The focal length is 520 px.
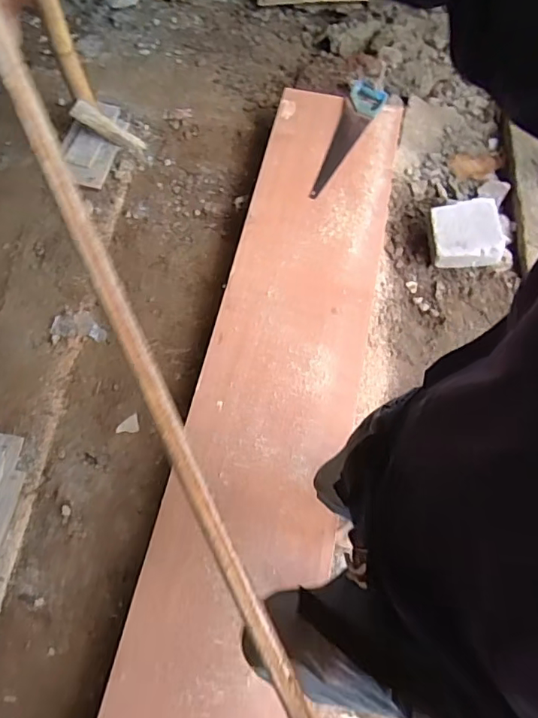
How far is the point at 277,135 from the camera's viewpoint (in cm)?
165.9

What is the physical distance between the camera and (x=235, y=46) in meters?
2.013

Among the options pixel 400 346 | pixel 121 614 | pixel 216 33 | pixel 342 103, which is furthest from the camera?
pixel 216 33

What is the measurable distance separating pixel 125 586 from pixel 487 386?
1.174m

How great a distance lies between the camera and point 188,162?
172.9 cm

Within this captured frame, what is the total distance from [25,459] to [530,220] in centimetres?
160.8

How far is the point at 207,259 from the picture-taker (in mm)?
1596

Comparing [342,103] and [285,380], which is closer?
[285,380]

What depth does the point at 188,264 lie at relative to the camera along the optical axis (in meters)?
1.592

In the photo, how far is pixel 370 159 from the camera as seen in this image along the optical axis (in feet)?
5.309

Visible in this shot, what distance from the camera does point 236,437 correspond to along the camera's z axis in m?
1.329

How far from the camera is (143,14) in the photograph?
2.099 m

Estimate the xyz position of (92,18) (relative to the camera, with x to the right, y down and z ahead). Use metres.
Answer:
(-0.769, -1.484, 2.070)

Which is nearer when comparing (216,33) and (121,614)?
(121,614)

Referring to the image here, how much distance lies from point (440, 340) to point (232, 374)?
621 millimetres

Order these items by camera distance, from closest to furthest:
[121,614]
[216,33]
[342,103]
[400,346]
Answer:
[121,614], [400,346], [342,103], [216,33]

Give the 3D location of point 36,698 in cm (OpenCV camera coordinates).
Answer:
(-51.9, 73.7, 126.3)

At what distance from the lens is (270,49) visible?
202.3 cm

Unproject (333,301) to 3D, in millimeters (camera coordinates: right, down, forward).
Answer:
(181, -171, 1449)

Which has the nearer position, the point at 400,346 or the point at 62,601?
the point at 62,601

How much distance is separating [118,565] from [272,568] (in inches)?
15.79

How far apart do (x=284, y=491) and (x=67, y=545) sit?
1.850ft

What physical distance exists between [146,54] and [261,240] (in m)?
1.114
